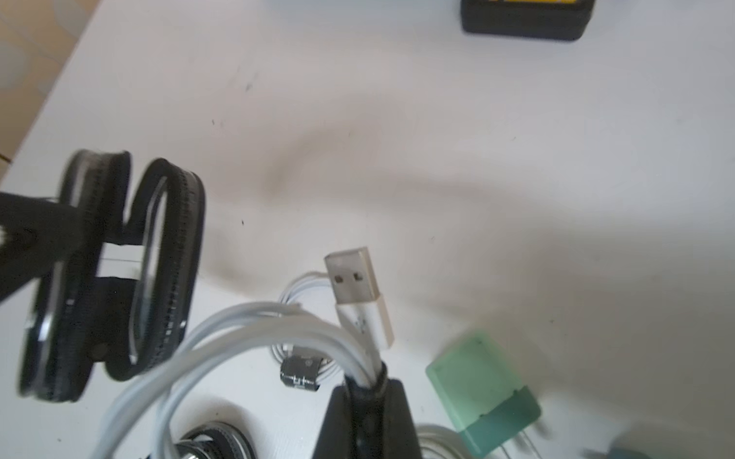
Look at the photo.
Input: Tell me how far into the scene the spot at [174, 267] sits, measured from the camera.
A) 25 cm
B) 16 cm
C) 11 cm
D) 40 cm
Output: B
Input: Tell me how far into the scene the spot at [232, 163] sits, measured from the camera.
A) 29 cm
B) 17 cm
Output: A
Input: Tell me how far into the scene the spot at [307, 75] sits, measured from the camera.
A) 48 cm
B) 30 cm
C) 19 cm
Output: B
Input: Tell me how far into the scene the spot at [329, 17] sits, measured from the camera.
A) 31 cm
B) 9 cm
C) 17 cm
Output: A
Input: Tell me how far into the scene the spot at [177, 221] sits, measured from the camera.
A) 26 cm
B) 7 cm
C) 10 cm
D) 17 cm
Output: D
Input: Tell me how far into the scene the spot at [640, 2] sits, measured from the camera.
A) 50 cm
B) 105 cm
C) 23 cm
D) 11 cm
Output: C
